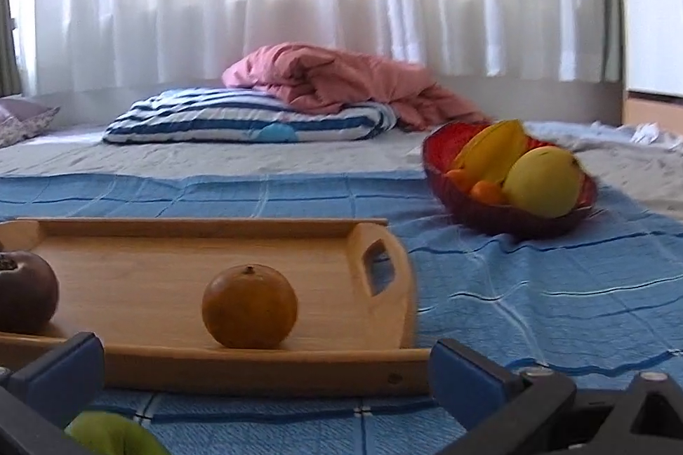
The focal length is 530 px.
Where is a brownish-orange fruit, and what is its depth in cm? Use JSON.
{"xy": [248, 308], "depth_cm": 27.3}
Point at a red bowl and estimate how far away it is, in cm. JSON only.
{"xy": [443, 143], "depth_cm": 61.2}
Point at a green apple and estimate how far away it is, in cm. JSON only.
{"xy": [116, 438], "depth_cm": 15.5}
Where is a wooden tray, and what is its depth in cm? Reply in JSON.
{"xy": [132, 276], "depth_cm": 40.4}
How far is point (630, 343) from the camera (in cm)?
27.0
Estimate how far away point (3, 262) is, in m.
0.302
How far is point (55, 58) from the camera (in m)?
1.756
